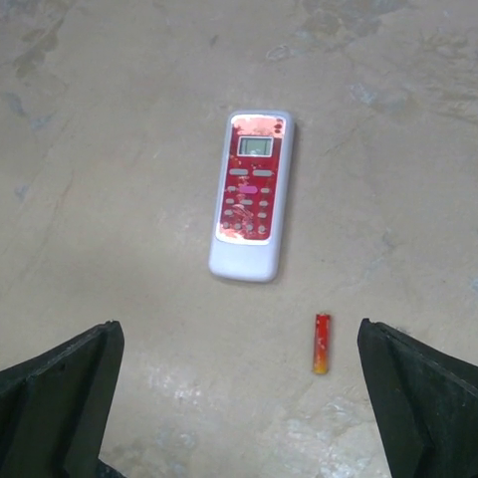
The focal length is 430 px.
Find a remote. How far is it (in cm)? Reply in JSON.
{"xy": [260, 129], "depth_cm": 33.5}
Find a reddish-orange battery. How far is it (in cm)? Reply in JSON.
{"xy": [321, 321], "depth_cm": 31.2}
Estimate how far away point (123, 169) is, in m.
0.39
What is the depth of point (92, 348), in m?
0.12
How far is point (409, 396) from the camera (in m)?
0.10
